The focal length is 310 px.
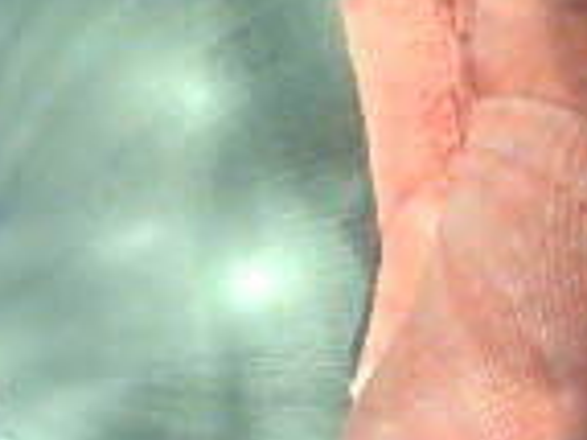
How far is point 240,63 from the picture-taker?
116 millimetres

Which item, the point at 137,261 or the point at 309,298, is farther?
the point at 137,261

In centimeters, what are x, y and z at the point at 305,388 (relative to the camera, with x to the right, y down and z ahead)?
(0.7, 7.2, 12.0)

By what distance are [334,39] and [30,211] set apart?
25.6 centimetres

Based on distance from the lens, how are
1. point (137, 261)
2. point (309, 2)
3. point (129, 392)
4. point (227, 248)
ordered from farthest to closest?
1. point (129, 392)
2. point (137, 261)
3. point (227, 248)
4. point (309, 2)

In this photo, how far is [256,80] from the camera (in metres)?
0.115

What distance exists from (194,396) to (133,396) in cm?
6.7

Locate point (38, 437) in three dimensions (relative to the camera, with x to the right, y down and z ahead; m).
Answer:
(-0.433, 0.361, 0.329)

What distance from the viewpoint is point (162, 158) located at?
0.447ft

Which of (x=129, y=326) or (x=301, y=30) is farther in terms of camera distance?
(x=129, y=326)

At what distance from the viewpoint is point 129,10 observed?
13.6 centimetres

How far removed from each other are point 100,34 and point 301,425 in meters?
0.238

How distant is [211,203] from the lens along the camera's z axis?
0.129 m

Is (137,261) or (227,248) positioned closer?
(227,248)

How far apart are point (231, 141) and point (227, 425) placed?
14.5cm

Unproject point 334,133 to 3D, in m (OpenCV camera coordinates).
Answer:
(0.014, -0.030, 0.106)

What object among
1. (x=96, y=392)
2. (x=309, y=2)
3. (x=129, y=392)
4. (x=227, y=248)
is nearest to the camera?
(x=309, y=2)

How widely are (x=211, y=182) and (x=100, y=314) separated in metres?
0.131

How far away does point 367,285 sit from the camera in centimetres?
10.7

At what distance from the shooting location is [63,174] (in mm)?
173

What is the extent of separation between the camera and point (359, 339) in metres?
0.110

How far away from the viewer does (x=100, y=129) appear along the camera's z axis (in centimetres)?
15.3

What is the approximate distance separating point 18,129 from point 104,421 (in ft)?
0.883
